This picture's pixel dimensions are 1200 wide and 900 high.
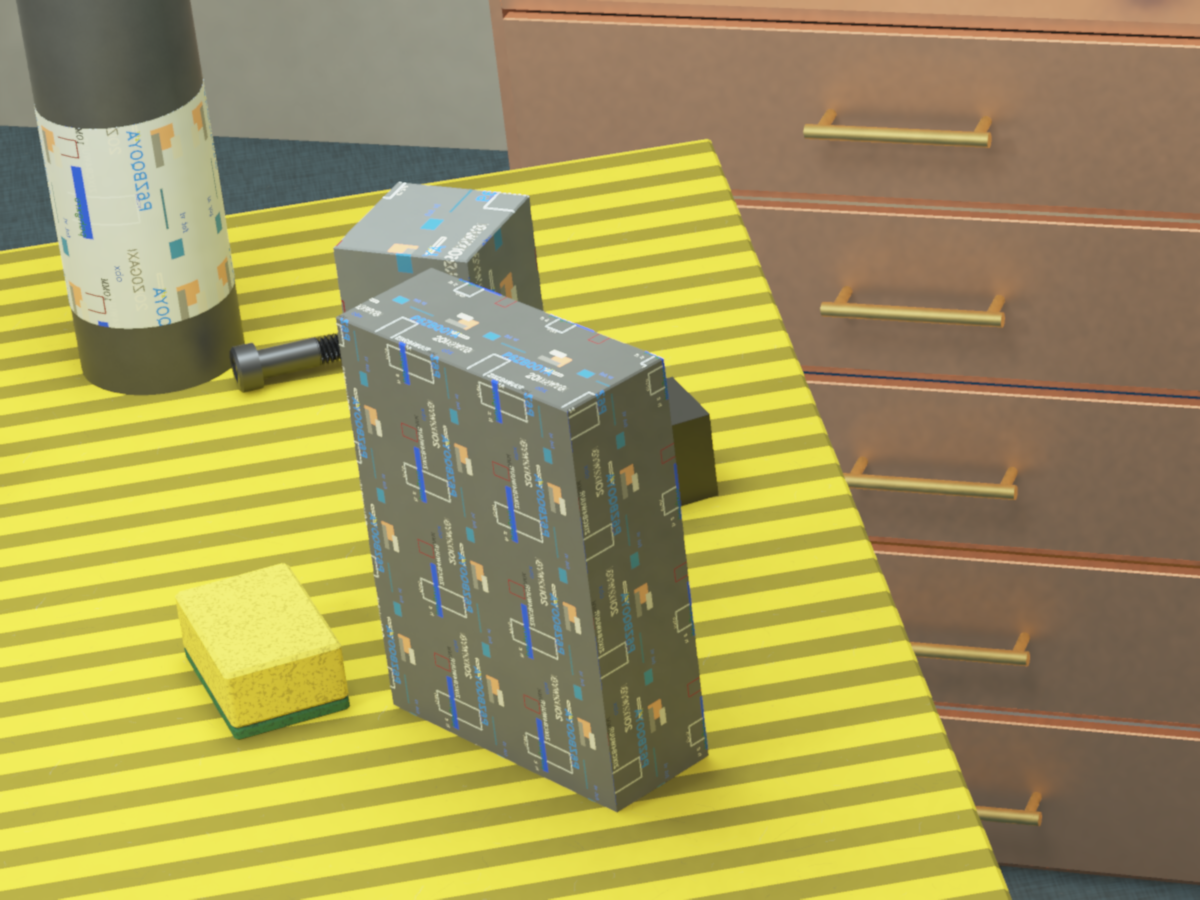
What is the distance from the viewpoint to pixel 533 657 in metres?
2.164

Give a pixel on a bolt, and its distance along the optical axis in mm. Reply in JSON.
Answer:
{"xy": [280, 359], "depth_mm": 2548}

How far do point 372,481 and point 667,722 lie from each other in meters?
0.173

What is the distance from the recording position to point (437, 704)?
2238mm

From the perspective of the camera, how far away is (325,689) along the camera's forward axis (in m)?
2.258

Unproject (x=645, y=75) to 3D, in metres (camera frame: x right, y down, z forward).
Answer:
(0.033, -0.270, 3.518)

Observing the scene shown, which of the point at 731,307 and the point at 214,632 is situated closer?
the point at 214,632

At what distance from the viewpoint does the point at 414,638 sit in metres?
2.229

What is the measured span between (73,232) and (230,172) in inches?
98.67

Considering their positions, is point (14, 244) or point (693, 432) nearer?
point (693, 432)

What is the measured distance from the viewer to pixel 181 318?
8.353 feet

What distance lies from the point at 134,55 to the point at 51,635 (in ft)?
1.027

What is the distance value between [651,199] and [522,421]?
62.5 centimetres

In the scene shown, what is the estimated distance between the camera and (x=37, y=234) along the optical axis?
16.235 feet

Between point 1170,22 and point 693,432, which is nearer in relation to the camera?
point 693,432

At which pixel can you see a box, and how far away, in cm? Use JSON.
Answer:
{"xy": [526, 535], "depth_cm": 212.8}

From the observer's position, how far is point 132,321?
2.543 metres

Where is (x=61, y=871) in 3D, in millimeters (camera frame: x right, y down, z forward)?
(-240, 188, 2173)

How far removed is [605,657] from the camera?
2.130m
